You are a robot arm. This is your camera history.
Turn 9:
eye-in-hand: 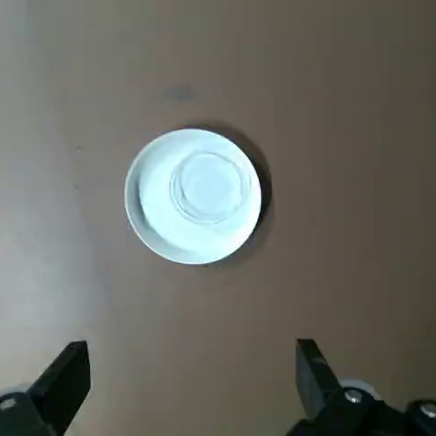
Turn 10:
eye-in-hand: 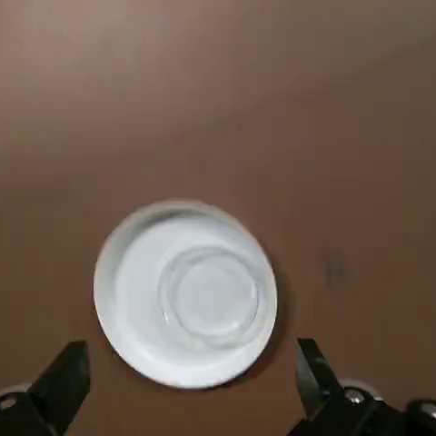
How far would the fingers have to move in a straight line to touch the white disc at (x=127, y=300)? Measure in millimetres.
238 millimetres in a straight line.
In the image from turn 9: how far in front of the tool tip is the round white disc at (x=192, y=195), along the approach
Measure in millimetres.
The round white disc at (x=192, y=195): 345 millimetres.
